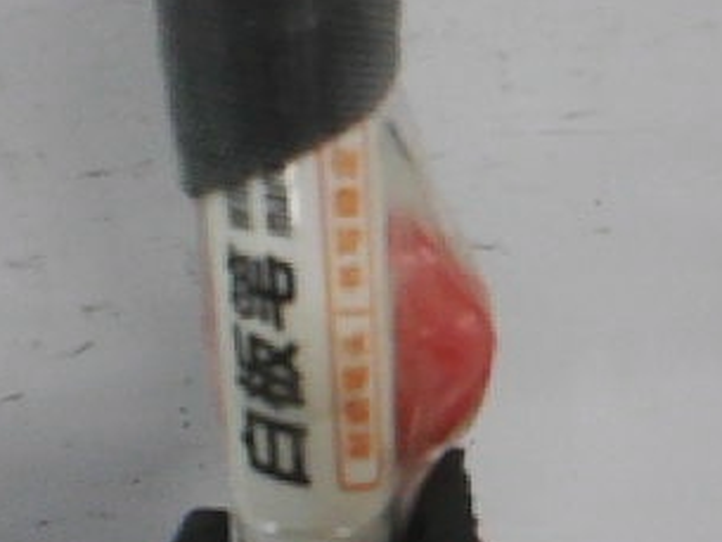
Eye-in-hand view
<question>quick q: pixel (112,27) under 3 inches from the cam? (Y/N)</question>
<answer>N</answer>
<question>What's the z-distance of pixel (249,330) from the camera? In inches, please. Number only.</question>
<answer>4.0</answer>
<question>Range to pixel (410,209)? In inches, please. Number only.</question>
<answer>4.5</answer>
<question>What distance is pixel (389,110) from the camera at? In inches, please. Number only.</question>
<answer>4.1</answer>
<question>Estimate depth: pixel (675,39). In inches, please. Number only.</question>
<answer>6.4</answer>
<question>If I'm looking through this camera, how far away is pixel (640,424)? In inches, please. Number only.</question>
<answer>7.5</answer>
